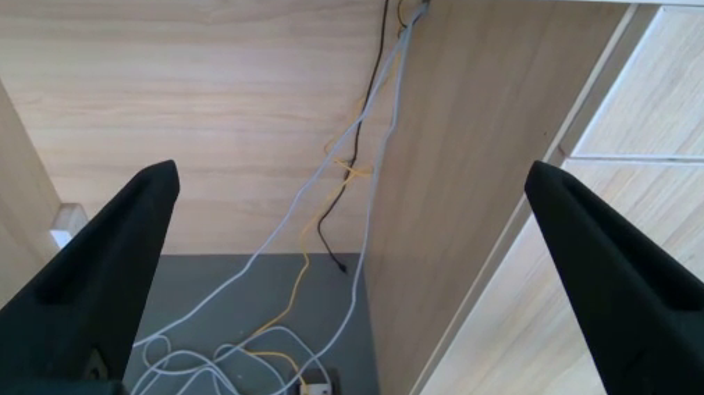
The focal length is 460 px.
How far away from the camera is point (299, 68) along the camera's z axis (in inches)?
35.09

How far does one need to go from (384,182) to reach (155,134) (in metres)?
0.508

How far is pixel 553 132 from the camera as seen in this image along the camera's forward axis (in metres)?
0.393

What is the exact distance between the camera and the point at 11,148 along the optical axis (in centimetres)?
87.6

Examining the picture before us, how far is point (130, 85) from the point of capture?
882 mm

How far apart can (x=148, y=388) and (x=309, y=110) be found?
729mm

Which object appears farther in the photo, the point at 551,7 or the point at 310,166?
the point at 310,166

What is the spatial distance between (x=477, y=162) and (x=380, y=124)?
1.475ft

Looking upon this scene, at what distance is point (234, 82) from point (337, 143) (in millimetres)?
259

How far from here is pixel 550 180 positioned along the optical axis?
0.469 feet

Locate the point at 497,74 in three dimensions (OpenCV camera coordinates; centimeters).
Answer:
(15.6, -13.2, 50.9)

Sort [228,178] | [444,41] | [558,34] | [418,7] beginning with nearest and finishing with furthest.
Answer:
[558,34] → [444,41] → [418,7] → [228,178]

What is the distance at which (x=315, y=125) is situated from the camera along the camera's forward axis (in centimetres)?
99.1

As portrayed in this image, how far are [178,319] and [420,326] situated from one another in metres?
0.667

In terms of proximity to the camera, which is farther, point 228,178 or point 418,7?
point 228,178

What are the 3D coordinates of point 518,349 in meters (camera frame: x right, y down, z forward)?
(0.231, 0.213, 0.664)

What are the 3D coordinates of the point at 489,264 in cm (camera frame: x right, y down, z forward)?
(15.1, 7.5, 52.3)

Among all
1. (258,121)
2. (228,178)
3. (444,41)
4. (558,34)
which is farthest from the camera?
(228,178)

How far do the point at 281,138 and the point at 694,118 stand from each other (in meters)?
0.769

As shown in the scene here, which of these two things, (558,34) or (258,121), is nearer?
(558,34)

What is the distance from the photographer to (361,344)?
45.37 inches

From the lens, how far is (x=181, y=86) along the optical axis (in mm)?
896

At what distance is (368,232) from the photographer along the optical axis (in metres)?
1.232
